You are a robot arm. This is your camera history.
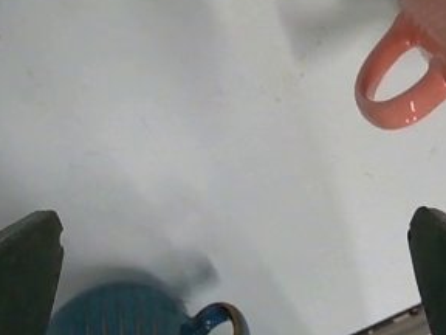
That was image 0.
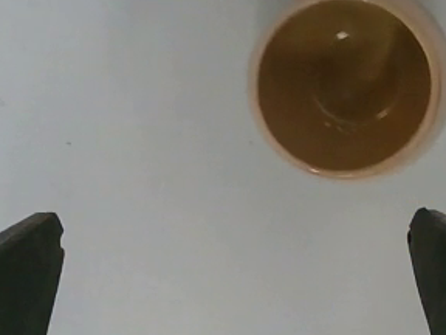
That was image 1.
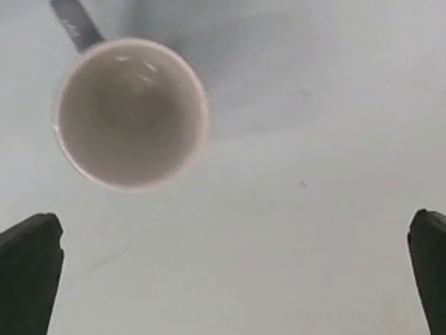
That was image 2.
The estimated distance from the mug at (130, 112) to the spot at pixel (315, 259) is 15.0 centimeters.
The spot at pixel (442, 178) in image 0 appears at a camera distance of 31.2 centimeters.
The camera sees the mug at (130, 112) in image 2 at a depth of 34.2 centimeters.
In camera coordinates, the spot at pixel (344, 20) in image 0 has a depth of 25.8 centimeters.
